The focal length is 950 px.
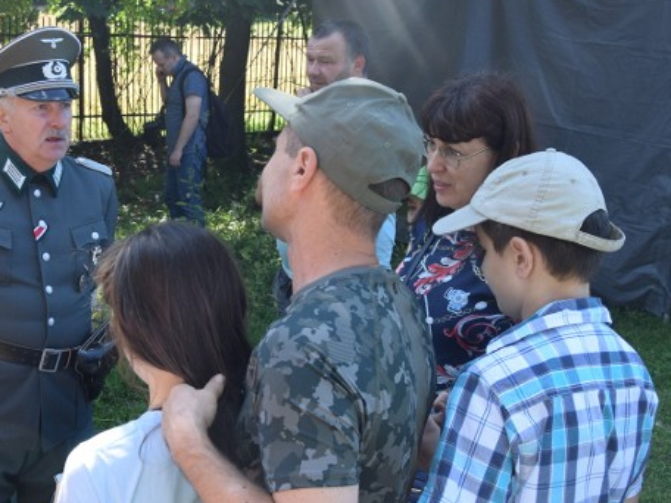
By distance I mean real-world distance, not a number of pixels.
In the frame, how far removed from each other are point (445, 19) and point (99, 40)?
16.0 ft

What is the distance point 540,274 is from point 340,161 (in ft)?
1.69

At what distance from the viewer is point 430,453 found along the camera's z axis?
1793 millimetres

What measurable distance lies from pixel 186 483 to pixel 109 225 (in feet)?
5.18

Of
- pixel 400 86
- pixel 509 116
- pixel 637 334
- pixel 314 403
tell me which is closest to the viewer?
pixel 314 403

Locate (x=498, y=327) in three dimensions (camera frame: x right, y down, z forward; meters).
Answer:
(0.37, 0.17, 2.21)

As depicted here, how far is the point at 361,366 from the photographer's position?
53.7 inches

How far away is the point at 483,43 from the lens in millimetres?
7179

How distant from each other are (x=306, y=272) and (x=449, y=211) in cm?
118

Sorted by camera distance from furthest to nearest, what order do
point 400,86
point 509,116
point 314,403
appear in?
point 400,86
point 509,116
point 314,403

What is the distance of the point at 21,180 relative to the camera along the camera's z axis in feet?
8.80

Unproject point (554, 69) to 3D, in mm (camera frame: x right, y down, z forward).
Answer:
(1517, -1271, 6855)

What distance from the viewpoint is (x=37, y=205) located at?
2719 millimetres

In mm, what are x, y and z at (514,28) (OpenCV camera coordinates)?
(1271, -1598, 6998)

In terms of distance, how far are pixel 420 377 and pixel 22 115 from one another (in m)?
1.62

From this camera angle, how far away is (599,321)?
176cm

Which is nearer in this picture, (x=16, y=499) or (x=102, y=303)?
(x=102, y=303)

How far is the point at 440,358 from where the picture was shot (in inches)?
89.9

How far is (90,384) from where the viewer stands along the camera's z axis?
2850mm

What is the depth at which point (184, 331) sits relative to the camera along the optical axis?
5.09 ft

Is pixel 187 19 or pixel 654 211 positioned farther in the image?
pixel 187 19

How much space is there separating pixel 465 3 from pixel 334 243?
19.9 ft
